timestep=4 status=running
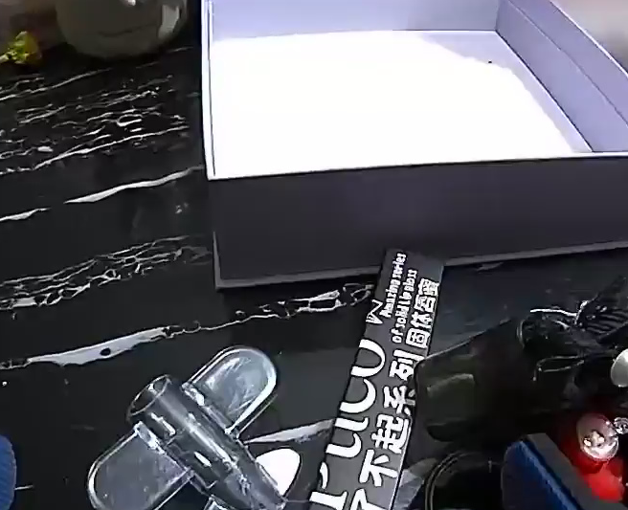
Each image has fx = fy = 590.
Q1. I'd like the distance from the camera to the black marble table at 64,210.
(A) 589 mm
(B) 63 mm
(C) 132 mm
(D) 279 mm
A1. D

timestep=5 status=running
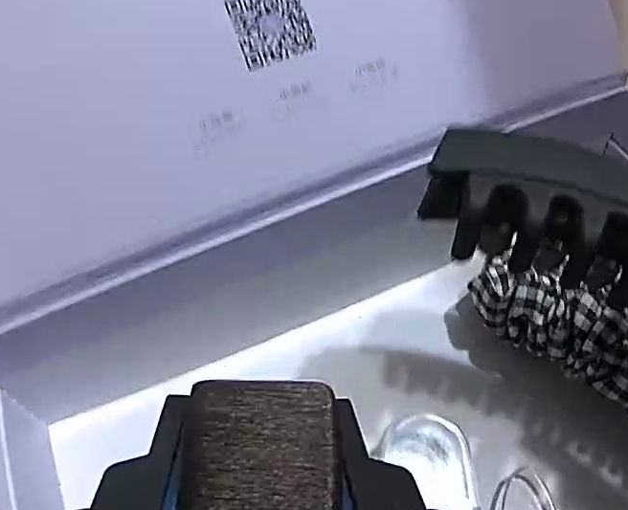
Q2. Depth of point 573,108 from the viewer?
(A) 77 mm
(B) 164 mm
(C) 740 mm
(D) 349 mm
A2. B

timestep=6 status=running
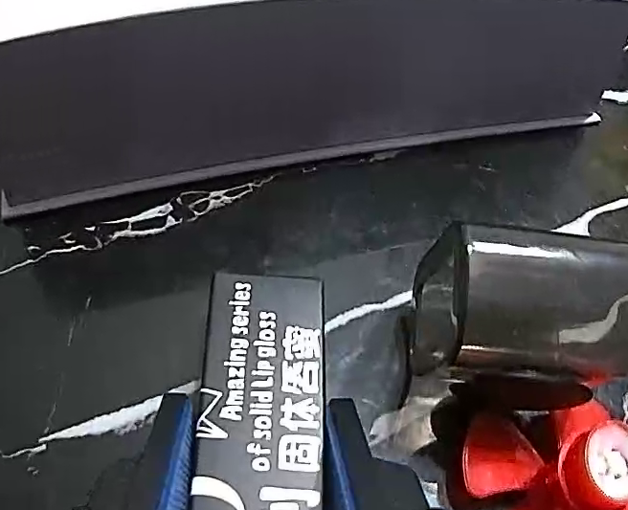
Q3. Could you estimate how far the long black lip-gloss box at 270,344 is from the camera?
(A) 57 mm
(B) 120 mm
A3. B

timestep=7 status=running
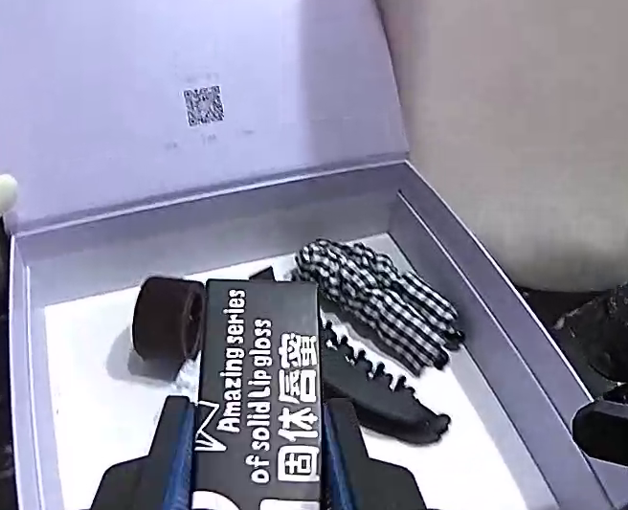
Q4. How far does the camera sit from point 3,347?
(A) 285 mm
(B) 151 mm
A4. A

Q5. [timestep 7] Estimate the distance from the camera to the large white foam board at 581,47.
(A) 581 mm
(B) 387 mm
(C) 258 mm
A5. C

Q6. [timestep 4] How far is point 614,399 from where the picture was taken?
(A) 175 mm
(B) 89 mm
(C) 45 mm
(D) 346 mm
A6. A

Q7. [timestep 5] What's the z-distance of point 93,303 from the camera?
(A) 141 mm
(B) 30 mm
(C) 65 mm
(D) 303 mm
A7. A

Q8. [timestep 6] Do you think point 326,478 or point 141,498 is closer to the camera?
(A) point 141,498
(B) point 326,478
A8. A

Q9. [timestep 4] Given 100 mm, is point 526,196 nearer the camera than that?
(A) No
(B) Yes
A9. A

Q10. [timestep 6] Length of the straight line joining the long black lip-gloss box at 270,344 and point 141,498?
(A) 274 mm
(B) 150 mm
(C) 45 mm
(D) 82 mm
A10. C

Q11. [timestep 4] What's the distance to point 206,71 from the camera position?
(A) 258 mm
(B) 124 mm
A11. A

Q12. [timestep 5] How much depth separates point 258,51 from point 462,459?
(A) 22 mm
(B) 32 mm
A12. A

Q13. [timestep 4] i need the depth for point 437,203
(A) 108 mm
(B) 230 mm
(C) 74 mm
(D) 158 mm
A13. B

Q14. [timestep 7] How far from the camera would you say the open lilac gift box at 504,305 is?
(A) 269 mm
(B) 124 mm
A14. A

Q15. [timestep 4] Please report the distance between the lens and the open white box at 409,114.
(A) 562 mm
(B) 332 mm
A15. B

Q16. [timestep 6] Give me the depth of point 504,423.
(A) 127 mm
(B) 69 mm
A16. A

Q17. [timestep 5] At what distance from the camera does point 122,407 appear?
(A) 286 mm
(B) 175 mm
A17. B

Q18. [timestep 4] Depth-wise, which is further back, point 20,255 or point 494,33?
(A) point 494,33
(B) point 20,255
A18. A

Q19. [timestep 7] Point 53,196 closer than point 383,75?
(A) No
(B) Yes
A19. B

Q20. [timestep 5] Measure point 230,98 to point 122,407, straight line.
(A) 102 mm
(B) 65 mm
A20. A

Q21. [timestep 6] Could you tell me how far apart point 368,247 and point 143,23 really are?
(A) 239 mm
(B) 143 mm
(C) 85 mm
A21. C

